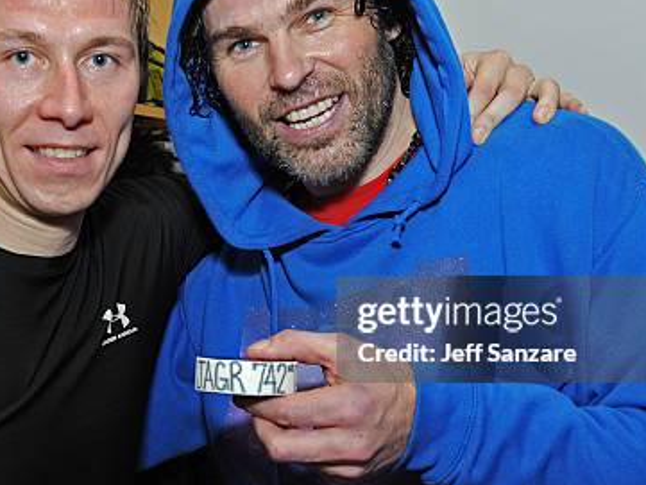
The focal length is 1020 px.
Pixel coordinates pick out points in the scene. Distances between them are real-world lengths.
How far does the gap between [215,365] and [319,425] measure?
95 mm

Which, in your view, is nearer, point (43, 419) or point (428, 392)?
point (428, 392)

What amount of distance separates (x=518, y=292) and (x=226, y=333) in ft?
1.21

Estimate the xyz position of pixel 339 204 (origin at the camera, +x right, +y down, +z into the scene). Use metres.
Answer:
(0.02, -0.05, 1.29)

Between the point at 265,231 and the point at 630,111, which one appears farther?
the point at 630,111

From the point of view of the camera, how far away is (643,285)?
1.04 meters

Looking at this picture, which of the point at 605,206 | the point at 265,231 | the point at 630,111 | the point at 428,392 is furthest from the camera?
the point at 630,111

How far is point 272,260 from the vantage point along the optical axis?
126 cm

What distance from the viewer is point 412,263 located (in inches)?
45.7

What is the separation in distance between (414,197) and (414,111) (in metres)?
0.13

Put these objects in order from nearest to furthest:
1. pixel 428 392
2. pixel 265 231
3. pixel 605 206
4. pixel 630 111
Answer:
pixel 428 392 < pixel 605 206 < pixel 265 231 < pixel 630 111

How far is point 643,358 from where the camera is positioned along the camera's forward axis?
1.03 metres

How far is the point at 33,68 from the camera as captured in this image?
1129 millimetres

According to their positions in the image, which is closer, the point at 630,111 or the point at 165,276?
the point at 165,276

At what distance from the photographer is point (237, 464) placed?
129 centimetres

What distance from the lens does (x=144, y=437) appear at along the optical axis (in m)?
1.37

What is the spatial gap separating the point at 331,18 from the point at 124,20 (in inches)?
9.6

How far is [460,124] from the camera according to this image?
45.9 inches

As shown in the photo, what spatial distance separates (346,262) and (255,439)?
0.25 m

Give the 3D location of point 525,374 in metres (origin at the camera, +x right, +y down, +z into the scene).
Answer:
(0.22, 0.14, 1.12)

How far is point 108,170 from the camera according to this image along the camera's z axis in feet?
3.86

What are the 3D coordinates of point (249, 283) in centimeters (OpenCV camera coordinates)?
(-9, 5, 129)

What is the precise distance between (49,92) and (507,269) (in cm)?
54
